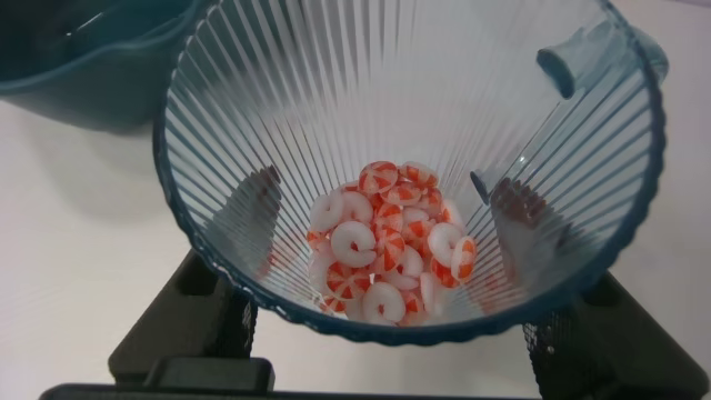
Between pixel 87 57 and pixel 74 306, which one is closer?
pixel 87 57

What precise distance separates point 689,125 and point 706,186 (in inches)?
2.01

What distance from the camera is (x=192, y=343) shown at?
7.0 centimetres

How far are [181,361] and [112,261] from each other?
0.193 m

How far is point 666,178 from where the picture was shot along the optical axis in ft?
0.784

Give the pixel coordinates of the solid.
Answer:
[389,238]

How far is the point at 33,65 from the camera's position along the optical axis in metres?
0.271

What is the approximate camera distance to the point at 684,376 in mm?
64

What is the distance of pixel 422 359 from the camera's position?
191 millimetres

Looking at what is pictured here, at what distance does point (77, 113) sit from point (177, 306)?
20.7cm

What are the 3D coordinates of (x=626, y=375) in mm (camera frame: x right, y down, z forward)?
(50, 31, 65)

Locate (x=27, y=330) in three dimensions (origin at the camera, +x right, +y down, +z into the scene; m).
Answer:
(-0.183, 0.071, 0.201)

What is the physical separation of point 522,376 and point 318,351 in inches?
4.26

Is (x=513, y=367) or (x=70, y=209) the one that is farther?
(x=70, y=209)

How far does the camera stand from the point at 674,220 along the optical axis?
225 millimetres

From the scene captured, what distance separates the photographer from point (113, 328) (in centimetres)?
20.0

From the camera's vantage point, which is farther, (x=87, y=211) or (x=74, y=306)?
(x=87, y=211)

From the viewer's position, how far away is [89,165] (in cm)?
25.0
